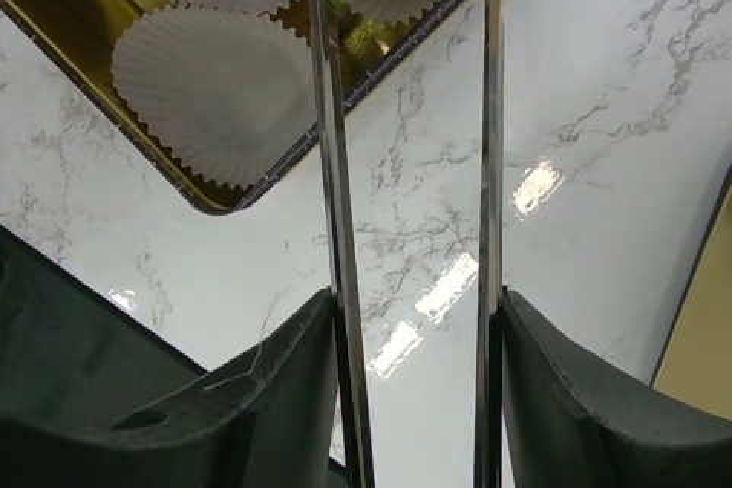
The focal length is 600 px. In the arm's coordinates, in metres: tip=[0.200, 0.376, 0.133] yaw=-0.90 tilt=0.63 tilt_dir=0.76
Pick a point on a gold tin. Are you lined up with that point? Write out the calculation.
Gold tin: at (75, 20)
Where the gripper would land, going straight down: (436, 201)
Offset right in the image ≈ -0.133 m
Offset up in the image ≈ 0.076 m
Image right, in the arm's axes = (cos(yaw), sin(yaw)) = (cos(-0.90), sin(-0.90)) = (0.622, -0.783)
Image up, in the arm's axes = (-sin(yaw), cos(yaw)) = (0.783, 0.622)
Move = offset right × image right + offset up × image up = -0.133 × (0.622, -0.783) + 0.076 × (0.783, 0.622) = (-0.023, 0.151) m
New position = tip + move = (0.200, 0.376) + (-0.023, 0.151) = (0.177, 0.527) m
Distance to move = √((-0.023)² + 0.151²) = 0.153 m
Lined up (within 0.02 m)? 0.153 ≥ 0.02, so no
